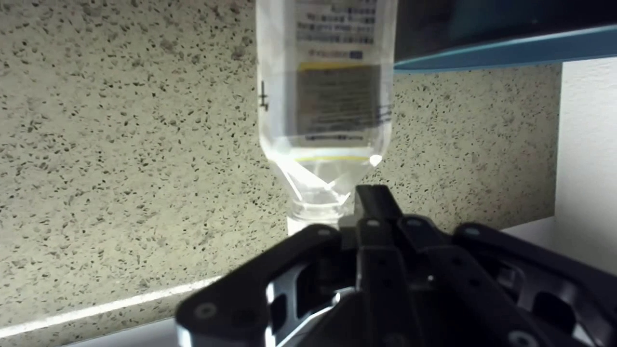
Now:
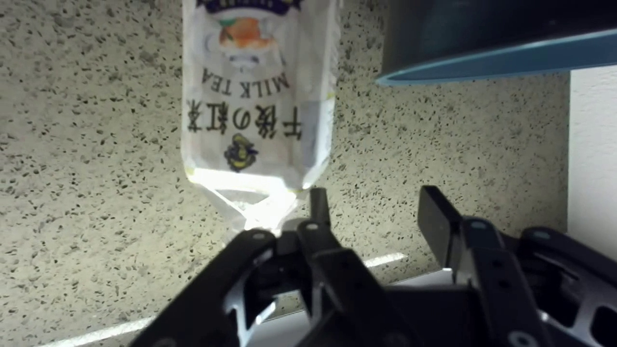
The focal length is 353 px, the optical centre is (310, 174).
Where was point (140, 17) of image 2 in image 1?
[161, 8]
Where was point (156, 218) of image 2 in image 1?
[173, 194]
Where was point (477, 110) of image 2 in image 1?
[472, 99]
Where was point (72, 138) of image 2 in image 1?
[99, 119]
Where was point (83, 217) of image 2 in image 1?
[108, 191]
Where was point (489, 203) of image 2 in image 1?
[481, 186]
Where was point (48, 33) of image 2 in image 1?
[78, 22]
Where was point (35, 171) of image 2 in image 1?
[66, 149]
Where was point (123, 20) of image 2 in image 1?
[146, 10]
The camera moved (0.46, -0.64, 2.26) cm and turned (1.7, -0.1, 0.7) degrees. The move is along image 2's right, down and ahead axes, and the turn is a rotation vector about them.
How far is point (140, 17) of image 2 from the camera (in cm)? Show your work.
Match in image 1: (161, 8)
Lens distortion: small
Without the rotation = (161, 8) rotated by (-1.7, 0.1, -0.7) degrees = (162, 23)
Parallax in x = 162 - 140 = 22 px
Pixels from centre = 162 - 310 = -148 px
Depth = (focal length · move right - pixels from centre · move ahead) / parallax = (353 · 0.46 - (-148) · 2.26) / 22 = (162.38 - (-334.48)) / 22 = 496.86 / 22 = 22.6 cm
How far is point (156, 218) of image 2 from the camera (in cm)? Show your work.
Match in image 1: (173, 194)
Lens distortion: small
Without the rotation = (173, 194) rotated by (-1.7, 0.1, -0.7) degrees = (174, 206)
Parallax in x = 174 - 156 = 18 px
Pixels from centre = 174 - 310 = -136 px
Depth = (focal length · move right - pixels from centre · move ahead) / parallax = (353 · 0.46 - (-136) · 2.26) / 18 = (162.38 - (-307.36)) / 18 = 469.74 / 18 = 26.1 cm
